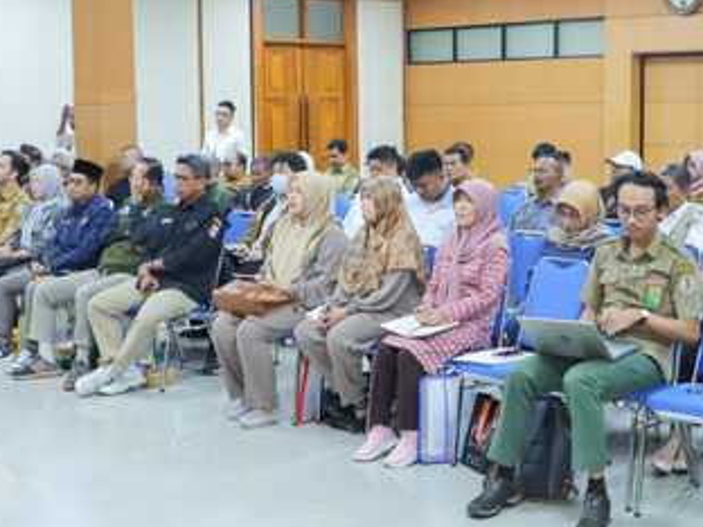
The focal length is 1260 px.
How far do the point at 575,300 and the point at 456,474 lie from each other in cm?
86

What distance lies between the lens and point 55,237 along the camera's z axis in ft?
24.3

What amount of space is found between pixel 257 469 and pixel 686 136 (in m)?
10.5

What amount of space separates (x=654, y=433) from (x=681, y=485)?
0.75 meters

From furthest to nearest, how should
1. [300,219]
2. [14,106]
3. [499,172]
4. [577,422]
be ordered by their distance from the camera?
[499,172], [14,106], [300,219], [577,422]

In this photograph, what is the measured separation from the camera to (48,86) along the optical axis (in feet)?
44.9

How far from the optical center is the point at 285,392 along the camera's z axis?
6.66 meters

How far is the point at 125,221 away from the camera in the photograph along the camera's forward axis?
7199 millimetres

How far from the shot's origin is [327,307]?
5845 millimetres

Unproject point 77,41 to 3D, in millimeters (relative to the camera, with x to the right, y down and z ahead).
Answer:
(-2014, -1634, 9350)

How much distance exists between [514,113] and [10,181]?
30.0ft

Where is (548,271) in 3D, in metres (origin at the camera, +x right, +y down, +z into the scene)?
(0.81, 0.03, 5.17)

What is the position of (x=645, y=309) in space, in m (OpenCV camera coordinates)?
(1.09, 0.17, 4.64)

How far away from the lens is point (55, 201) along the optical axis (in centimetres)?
781

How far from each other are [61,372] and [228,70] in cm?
862

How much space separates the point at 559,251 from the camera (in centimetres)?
585

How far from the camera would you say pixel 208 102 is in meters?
15.1

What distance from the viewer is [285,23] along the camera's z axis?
628 inches

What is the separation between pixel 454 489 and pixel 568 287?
934 mm

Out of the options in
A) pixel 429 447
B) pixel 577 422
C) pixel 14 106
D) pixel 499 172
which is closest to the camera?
pixel 577 422

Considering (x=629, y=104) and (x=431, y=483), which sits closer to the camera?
(x=431, y=483)

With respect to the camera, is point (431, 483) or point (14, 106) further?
point (14, 106)

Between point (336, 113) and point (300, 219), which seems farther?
point (336, 113)
